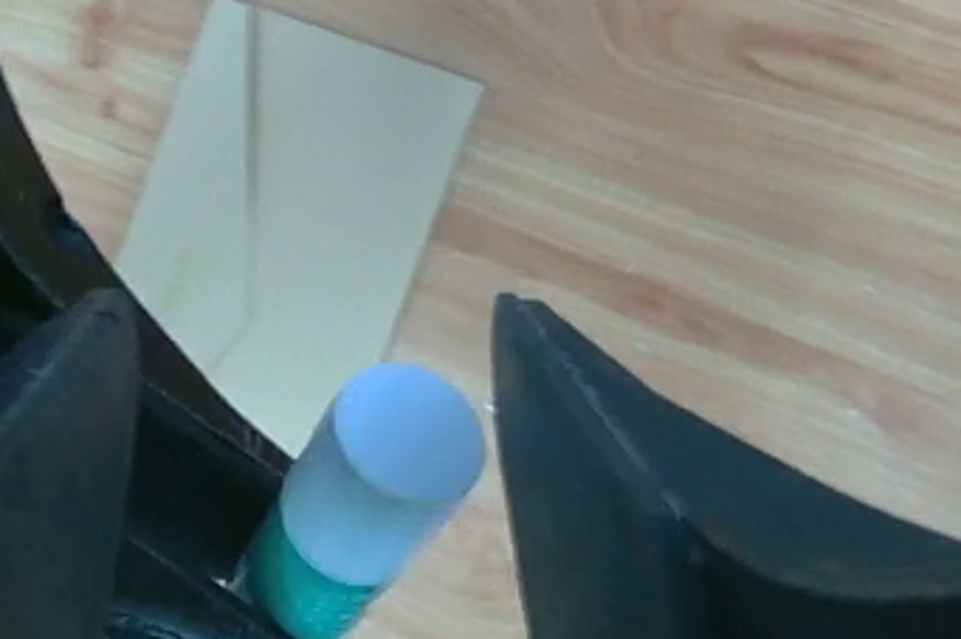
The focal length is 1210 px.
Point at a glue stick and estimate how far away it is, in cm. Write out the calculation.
Position in the image: (367, 494)
Endpoints: (300, 456), (421, 547)
Size in pixels = sqrt((421 - 300)**2 + (547 - 456)**2) = 151 px
Real size ~ 1.9 cm
Distance = focal length * real size / size in pixels = 1210 * 1.9 / 151 = 15.2 cm
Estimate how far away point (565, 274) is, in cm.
42.0
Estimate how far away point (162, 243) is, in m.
0.461
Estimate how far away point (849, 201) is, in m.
0.397
